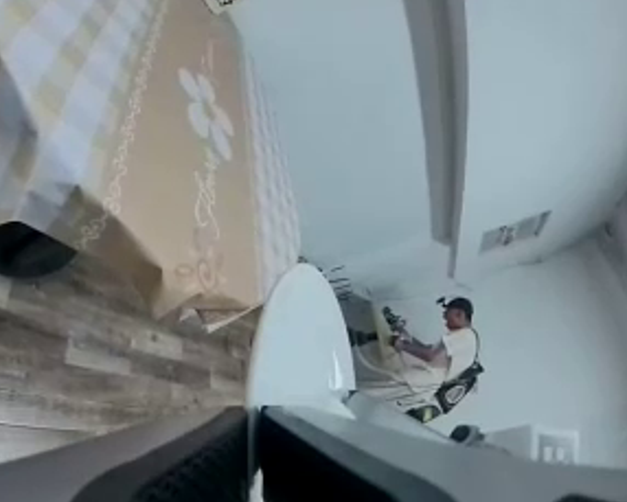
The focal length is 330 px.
From the camera, how far is the surface at <141, 196>?
Answer:
~12.4 inches
From the camera, how far is the surface at <139, 347>?
Answer:
~44.0 inches
From the camera, how far is the surface at <424, 101>?
Answer:
~58.4 inches
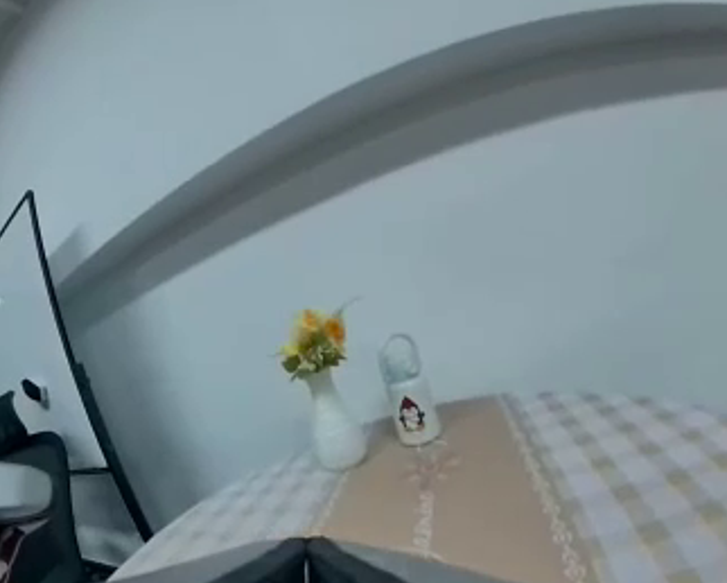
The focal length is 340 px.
From the camera, how far is the surface at <333, 335>?
Answer:
~22.1 inches
From the camera, how far is the surface at <416, 484>?
Answer:
~18.9 inches
From the camera, how far is the surface at <30, 157>?
Answer:
~39.5 inches
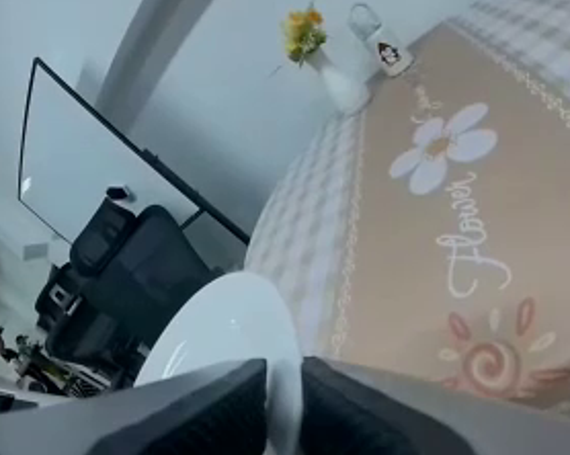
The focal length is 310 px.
From the camera, how far is the surface at <226, 353>?
Answer:
~5.6 inches
From the camera, how far is the surface at <80, 214>?
Answer:
~60.1 inches
From the camera, how far is the surface at <52, 58>?
Answer:
~41.8 inches
